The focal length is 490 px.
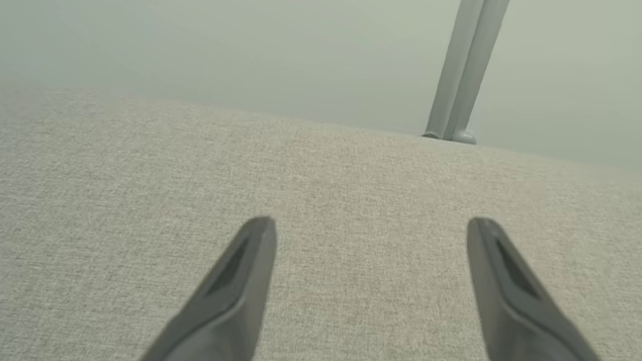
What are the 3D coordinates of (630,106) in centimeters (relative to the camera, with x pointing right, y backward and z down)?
(49.3, -72.8, -11.9)

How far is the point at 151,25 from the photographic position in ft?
2.29

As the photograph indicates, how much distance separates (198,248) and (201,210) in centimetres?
3.5

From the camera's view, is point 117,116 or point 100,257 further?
point 117,116

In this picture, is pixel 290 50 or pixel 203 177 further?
pixel 290 50

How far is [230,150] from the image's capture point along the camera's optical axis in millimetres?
356

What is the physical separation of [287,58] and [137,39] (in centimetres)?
21.2

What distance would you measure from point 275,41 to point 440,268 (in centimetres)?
51.2

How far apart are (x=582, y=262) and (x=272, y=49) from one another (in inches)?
21.00

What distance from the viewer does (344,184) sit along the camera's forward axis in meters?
0.33

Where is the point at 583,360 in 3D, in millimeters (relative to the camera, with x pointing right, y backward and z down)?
(39, -66, 26)

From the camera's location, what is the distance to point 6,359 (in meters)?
0.20

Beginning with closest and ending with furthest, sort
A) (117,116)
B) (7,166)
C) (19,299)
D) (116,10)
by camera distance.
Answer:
(19,299), (7,166), (117,116), (116,10)

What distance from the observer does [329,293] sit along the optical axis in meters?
0.24

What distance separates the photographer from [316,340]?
0.22 m

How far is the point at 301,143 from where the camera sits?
385 millimetres

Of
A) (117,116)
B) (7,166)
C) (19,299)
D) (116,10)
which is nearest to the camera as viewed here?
(19,299)

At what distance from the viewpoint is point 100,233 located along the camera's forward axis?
260mm

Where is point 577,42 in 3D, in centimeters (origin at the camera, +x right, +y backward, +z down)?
(37.8, -68.5, -20.4)

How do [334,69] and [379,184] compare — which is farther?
[334,69]

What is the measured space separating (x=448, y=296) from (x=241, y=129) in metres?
0.23

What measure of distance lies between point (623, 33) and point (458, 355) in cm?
66.3

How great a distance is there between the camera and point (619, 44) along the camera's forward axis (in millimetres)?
682
